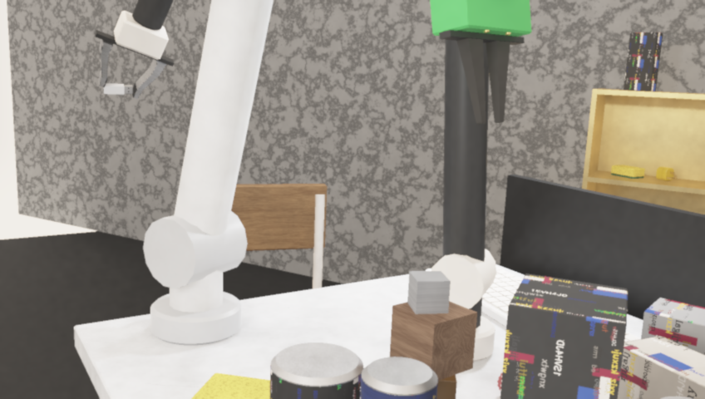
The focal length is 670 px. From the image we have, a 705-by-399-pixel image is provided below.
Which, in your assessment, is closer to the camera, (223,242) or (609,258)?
(223,242)

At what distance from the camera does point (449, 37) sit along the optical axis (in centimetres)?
58.1

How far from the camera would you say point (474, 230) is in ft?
2.567

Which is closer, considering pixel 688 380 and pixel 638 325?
pixel 688 380

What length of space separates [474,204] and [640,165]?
1.753 m

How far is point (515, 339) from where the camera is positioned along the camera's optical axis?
16.01 inches

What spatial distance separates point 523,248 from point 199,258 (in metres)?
0.642

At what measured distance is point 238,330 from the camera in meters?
0.850

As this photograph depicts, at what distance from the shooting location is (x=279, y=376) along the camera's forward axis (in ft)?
1.664

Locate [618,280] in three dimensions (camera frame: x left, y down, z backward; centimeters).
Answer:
(-41.2, 12.5, -103.5)

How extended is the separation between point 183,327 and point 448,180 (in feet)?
1.185

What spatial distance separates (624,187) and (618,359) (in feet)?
6.941

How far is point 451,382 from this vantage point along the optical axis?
0.546 meters

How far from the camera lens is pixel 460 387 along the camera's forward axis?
731 millimetres

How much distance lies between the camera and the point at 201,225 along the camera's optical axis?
79.8cm

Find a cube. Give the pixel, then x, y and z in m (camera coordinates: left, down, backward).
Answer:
(428, 292), at (-0.062, 0.076, -0.549)

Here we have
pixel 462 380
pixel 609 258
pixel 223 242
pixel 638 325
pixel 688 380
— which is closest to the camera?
pixel 688 380

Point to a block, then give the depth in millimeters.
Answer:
(435, 337), 533 millimeters

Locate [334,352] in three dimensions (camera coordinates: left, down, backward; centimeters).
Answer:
(1.5, 12.5, -54.4)

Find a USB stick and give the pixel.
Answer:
[117, 89]
